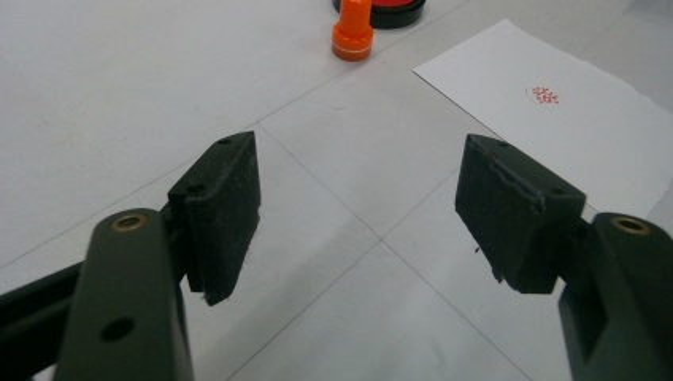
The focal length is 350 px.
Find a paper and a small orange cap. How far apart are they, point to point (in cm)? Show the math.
Paper: pixel (567, 111), depth ≈ 20.7 cm
Small orange cap: pixel (351, 30), depth ≈ 20.7 cm
Gap in the image plane ≈ 14.0 cm
Depth gap = 20.7 - 20.7 = 0.0 cm
Distance = √(gap in the image plane² + depth gap²) = √(14.0² + 0.0²) = 14.0 cm
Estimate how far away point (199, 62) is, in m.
0.206
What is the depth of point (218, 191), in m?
0.077
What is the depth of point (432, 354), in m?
0.128
